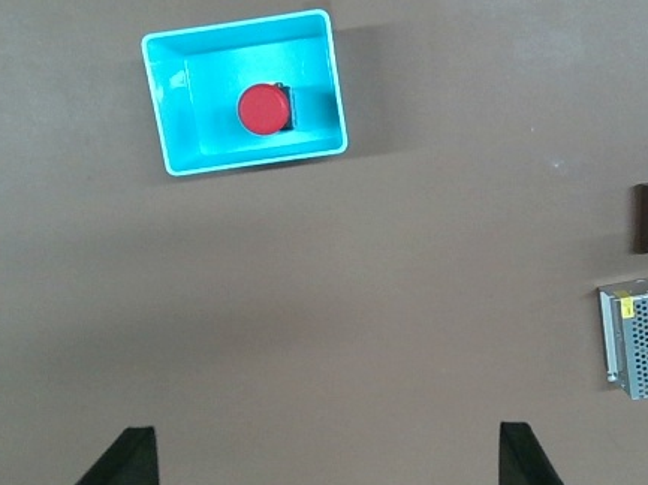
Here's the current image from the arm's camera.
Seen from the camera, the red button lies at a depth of 17.3 inches.
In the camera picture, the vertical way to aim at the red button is up.
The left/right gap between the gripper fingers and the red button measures 2.8 inches to the left.
